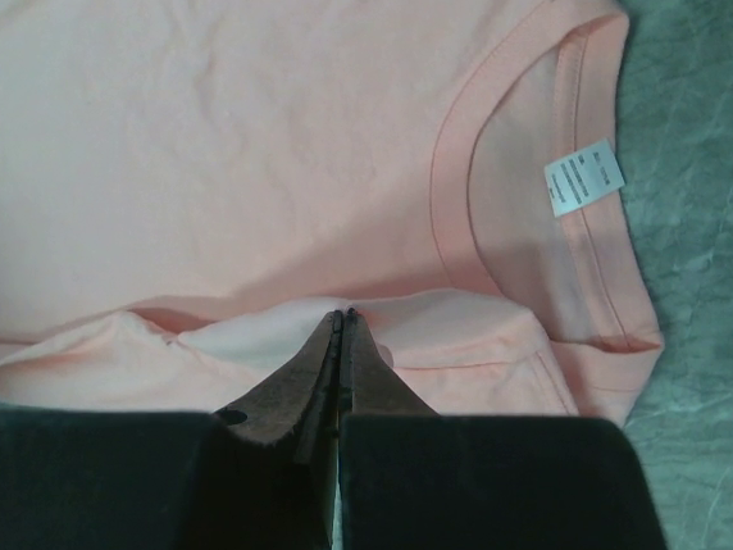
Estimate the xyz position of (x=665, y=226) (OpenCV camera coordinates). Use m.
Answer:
(0.140, -0.023, 0.234)

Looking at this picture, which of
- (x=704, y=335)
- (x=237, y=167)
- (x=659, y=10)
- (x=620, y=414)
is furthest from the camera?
(x=237, y=167)

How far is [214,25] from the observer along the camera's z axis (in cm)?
30.2

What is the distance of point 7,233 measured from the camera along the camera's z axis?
1.416 ft

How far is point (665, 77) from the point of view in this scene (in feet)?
0.721

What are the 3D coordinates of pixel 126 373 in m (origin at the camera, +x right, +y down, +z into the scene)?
(-0.192, 0.079, 0.401)

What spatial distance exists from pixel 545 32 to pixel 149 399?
373 millimetres

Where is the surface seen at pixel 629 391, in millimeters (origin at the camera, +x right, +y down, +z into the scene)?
(135, 60, 259)

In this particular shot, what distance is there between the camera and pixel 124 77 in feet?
1.112

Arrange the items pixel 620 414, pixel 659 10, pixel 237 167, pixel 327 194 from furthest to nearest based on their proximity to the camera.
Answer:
pixel 237 167, pixel 327 194, pixel 620 414, pixel 659 10

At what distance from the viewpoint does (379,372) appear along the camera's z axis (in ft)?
0.321

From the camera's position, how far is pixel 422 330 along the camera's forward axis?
269 mm

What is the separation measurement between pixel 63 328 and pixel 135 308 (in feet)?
0.313

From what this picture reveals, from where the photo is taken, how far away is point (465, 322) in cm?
26.6

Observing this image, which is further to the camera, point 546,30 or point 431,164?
point 431,164

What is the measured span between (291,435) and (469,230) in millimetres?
222

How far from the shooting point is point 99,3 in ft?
1.089

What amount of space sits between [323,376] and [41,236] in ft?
1.360

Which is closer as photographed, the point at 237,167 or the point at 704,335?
the point at 704,335

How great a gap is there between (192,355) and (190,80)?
0.191 metres

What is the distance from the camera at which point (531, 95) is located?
0.243 meters

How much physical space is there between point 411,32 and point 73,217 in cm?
30.0
